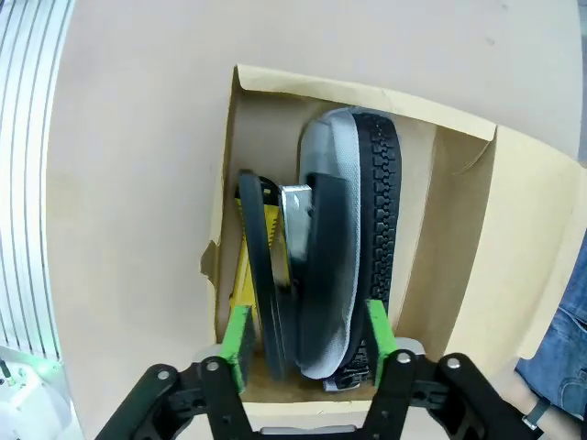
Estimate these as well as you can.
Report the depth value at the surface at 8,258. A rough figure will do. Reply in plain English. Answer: Seen from the camera, the surface at 8,258 lies at a depth of 38 cm.
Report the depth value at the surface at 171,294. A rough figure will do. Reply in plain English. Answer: Seen from the camera, the surface at 171,294 lies at a depth of 28 cm.
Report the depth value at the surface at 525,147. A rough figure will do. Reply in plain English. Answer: Seen from the camera, the surface at 525,147 lies at a depth of 21 cm.
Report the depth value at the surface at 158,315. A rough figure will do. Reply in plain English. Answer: Seen from the camera, the surface at 158,315 lies at a depth of 29 cm.
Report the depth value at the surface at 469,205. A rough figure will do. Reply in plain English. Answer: Seen from the camera, the surface at 469,205 lies at a depth of 23 cm.
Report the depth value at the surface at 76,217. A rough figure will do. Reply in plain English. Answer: Seen from the camera, the surface at 76,217 lies at a depth of 26 cm.
